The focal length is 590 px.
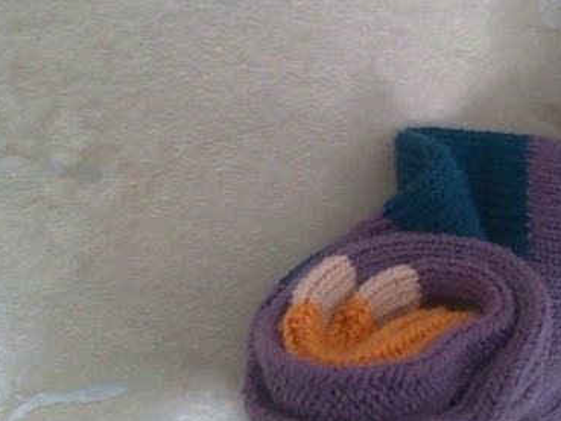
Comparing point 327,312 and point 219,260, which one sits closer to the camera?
point 327,312

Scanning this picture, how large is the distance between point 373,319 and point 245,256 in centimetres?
3.4

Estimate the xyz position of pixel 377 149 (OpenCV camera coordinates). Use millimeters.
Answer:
(19, -12, 116)

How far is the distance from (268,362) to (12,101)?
0.06 meters

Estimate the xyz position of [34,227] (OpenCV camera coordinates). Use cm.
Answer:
(-4.1, 0.3, 10.5)

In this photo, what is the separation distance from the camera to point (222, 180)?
0.11 m

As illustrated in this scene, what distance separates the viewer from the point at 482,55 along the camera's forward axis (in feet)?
0.38

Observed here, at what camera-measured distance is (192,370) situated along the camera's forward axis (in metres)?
0.12

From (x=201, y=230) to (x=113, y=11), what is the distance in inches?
1.53

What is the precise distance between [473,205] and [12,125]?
0.255 ft

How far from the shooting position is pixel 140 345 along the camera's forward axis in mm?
112

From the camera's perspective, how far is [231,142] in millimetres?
109

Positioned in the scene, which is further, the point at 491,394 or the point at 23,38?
the point at 23,38

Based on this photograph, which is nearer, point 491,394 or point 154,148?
point 491,394

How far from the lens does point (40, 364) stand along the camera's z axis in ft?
0.35

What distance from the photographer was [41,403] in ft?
0.36

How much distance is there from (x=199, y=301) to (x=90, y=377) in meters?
0.02

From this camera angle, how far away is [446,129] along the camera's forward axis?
11.4 centimetres

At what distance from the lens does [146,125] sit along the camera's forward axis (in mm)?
106

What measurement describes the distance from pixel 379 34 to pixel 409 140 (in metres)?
0.02

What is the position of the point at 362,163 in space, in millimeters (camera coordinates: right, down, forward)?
(16, -9, 115)
